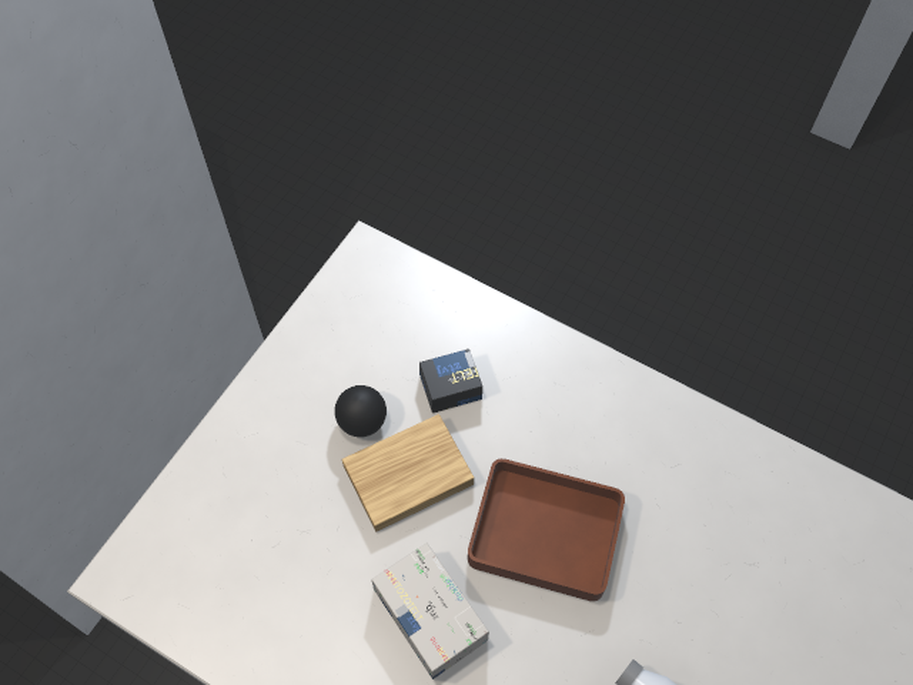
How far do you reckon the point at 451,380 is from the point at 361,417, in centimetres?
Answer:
11
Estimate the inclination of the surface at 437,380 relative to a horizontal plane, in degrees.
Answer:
0
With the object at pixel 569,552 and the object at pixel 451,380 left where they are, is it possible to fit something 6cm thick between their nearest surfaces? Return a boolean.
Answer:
true
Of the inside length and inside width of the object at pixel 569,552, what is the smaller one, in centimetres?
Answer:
11
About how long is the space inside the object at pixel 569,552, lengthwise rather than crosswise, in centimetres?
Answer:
14
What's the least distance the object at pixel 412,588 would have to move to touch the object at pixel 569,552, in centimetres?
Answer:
3
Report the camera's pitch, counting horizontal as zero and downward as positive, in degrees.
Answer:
61
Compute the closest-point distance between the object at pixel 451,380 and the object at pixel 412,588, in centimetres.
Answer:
17
